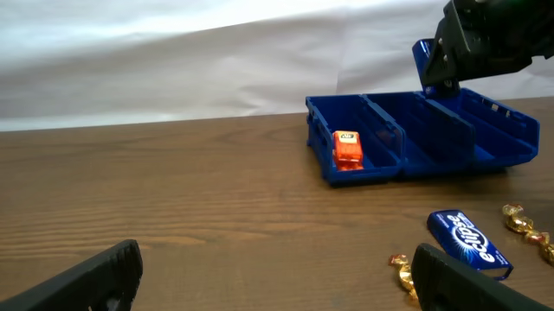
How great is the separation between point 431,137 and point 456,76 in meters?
0.18

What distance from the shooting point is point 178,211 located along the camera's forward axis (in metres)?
0.37

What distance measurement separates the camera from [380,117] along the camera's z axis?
41.5cm

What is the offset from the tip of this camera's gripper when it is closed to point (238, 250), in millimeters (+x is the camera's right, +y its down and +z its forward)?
(-36, 70, 215)

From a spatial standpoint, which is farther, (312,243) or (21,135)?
(21,135)

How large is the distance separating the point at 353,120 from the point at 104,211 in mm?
420

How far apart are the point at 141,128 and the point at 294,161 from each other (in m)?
0.34

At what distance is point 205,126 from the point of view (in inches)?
23.32

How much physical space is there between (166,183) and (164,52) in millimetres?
278

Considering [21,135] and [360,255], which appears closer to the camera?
[360,255]

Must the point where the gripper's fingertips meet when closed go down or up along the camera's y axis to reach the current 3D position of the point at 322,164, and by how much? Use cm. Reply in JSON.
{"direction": "up", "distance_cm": 2.3}

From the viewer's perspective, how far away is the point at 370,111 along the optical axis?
0.44m

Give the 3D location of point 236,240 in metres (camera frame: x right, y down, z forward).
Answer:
(-0.040, 0.098, 0.325)

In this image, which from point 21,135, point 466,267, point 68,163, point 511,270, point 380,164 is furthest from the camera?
point 21,135

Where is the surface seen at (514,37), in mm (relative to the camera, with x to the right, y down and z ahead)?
(218, -107, 249)

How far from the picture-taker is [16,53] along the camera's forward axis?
52.7 centimetres

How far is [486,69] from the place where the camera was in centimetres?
27.6

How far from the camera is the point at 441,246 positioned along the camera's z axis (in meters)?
0.31

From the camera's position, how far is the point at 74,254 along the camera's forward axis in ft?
1.03

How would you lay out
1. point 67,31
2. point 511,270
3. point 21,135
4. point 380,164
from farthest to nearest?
point 21,135 → point 67,31 → point 380,164 → point 511,270

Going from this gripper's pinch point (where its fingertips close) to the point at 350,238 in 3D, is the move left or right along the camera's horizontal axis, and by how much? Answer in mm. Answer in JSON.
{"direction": "right", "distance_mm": 91}

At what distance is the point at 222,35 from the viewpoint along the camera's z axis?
53.6cm

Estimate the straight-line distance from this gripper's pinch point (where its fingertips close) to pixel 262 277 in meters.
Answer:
0.21

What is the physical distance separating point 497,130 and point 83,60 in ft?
2.45

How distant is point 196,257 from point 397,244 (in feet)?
0.73

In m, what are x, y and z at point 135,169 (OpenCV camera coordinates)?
(-0.222, 0.022, 0.457)

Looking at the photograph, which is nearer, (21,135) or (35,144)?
(35,144)
